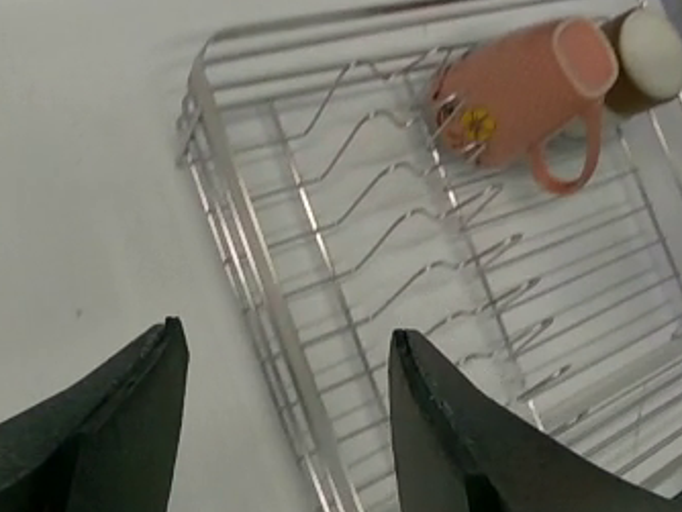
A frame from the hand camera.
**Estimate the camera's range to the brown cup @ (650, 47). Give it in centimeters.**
54.2

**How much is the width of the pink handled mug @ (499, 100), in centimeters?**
9.7

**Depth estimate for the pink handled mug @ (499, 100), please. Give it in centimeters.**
50.0

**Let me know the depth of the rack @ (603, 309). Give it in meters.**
0.620

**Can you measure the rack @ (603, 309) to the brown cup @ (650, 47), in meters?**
0.200

